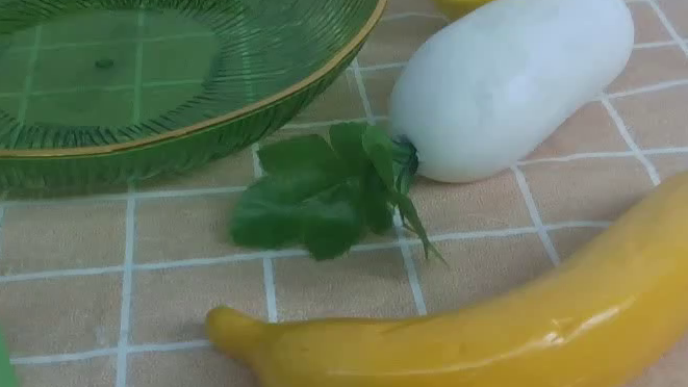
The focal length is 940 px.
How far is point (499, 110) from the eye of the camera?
1.092 feet

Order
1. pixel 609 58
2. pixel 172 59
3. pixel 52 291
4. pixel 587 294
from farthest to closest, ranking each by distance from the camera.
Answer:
1. pixel 172 59
2. pixel 609 58
3. pixel 52 291
4. pixel 587 294

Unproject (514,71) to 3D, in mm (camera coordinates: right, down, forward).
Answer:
(59, -42, 337)

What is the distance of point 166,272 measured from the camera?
0.322 m

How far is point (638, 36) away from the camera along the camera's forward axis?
0.445m

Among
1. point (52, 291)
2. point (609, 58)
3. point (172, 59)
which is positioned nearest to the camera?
point (52, 291)

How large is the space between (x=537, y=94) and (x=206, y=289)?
0.134 m

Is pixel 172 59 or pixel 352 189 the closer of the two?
pixel 352 189

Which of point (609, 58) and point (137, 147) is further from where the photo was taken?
point (609, 58)

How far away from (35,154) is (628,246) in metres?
0.189

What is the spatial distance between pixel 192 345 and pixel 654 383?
14.0cm

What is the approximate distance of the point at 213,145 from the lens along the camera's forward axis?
1.108 feet

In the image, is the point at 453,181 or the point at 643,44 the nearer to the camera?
the point at 453,181

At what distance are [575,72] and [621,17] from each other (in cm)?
4.3

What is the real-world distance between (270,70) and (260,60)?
0.41 inches

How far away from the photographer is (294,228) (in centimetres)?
33.1

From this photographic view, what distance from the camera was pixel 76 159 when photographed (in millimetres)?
314

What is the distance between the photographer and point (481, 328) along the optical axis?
0.253 metres

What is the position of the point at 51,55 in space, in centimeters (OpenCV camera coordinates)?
(-13.6, -6.4, 43.8)

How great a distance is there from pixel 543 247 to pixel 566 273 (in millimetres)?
57

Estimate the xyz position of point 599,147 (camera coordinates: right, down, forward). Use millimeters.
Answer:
(99, -18, 378)

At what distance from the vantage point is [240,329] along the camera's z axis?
27.7 centimetres

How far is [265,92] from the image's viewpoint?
0.410 metres
